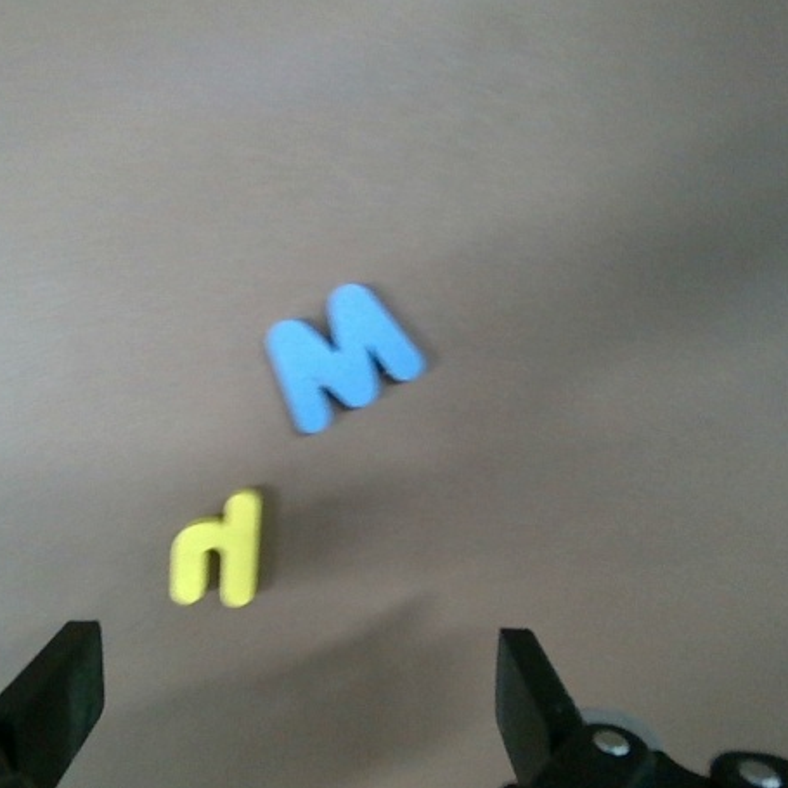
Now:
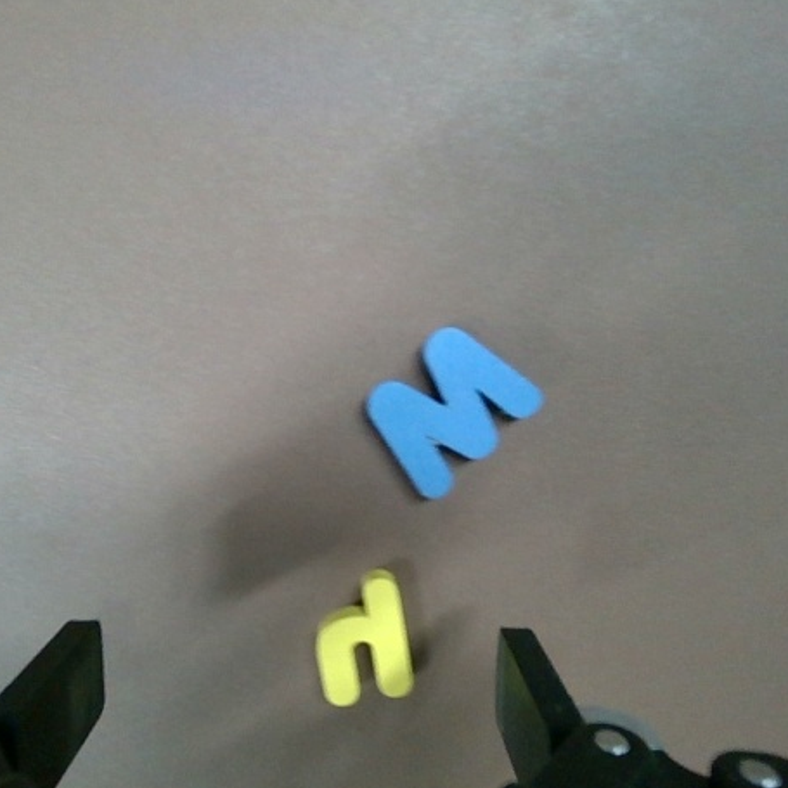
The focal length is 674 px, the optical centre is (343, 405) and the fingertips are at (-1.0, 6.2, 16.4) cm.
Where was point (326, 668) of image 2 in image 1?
[177, 567]
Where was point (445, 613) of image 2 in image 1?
[301, 538]
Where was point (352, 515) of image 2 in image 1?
[234, 436]
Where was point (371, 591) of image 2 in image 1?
[235, 505]
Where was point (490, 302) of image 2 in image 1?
[396, 273]
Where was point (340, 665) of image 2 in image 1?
[190, 567]
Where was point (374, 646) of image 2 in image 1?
[226, 554]
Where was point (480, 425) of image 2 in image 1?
[364, 378]
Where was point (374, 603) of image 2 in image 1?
[236, 516]
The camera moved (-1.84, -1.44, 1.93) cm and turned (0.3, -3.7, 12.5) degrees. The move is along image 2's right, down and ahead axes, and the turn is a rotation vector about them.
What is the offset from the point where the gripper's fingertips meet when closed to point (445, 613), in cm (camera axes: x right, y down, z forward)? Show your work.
Same point in image 1: (301, 538)
Lens distortion: small
With the camera's turn undone = (301, 538) rotated by (-0.3, 3.7, -12.5) degrees = (374, 543)
Parallax in x = 374 − 445 = -71 px
Pixels from centre = 374 − 343 = 31 px
Depth = (focal length × move right − pixels from centre × move ahead) / parallax = (674 × (-1.84) − 31 × 1.93) / (-71) = (-1240.16 − 59.83) / (-71) = -1299.99 / (-71) = 18.3 cm
Right of the camera = (x − centre x) × depth / focal length = (445 − 343) × 18.3 / 674 = 2.8 cm
Down from the camera = (y − centre y) × depth / focal length = (613 − 405) × 18.3 / 674 = 5.6 cm
Offset = (right, down, depth) − fingertips = (2.8, 5.6, 18.3) − (-1.0, 6.2, 16.4) = (3.8, -0.6, 1.9) cm
Between the fingers? no
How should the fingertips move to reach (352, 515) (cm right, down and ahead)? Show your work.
Same point in image 1: (234, 436)
Lens distortion: small
With the camera's turn undone = (234, 436) rotated by (-0.3, 3.7, -12.5) degrees = (287, 457)
Parallax in x = 287 − 352 = -65 px
Pixels from centre = 287 − 343 = -56 px
Depth = (focal length × move right − pixels from centre × move ahead) / parallax = (674 × (-1.84) − (-56) × 1.93) / (-65) = (-1240.16 − (-108.08)) / (-65) = -1132.08 / (-65) = 17.4 cm
Right of the camera = (x − centre x) × depth / focal length = (352 − 343) × 17.4 / 674 = 0.2 cm
Down from the camera = (y − centre y) × depth / focal length = (515 − 405) × 17.4 / 674 = 2.8 cm
Offset = (right, down, depth) − fingertips = (0.2, 2.8, 17.4) − (-1.0, 6.2, 16.4) = (1.2, -3.4, 1.0) cm
Between the fingers? no
